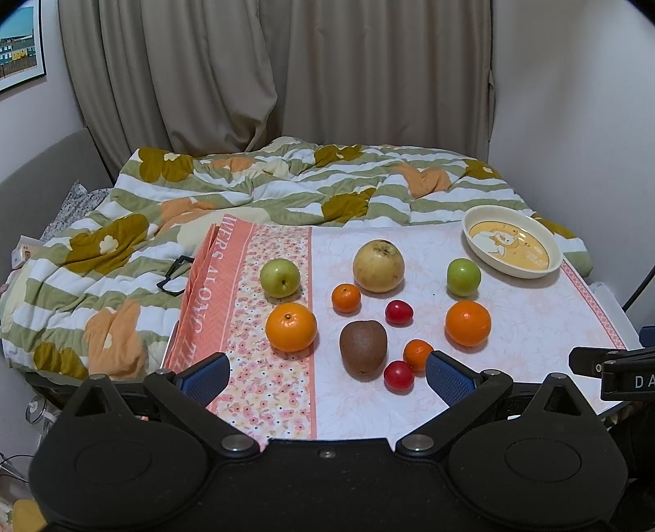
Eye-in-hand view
**Question:** Which is physically smaller: the red tomato at column 399, row 313, or the large orange at column 290, row 324?
**Answer:** The red tomato

**Question:** From the large orange at column 290, row 324, in which camera directions and by how much does the red tomato at column 399, row 313 lie? Left/right, up/down, forward/back please.
**Answer:** Right 5.0 inches, up 0.3 inches and forward 1.3 inches

**Question:** In this gripper camera view, is the kiwi narrow enough to fit between fingers that open to 1.1 inches?
**Answer:** No

**Question:** Looking through the camera, how would the kiwi at column 362, row 340 have to move, left/right, up/down and forward/back, to end up at the large orange at column 290, row 324?
**Answer:** Left 3.1 inches, up 0.6 inches and forward 0.5 inches

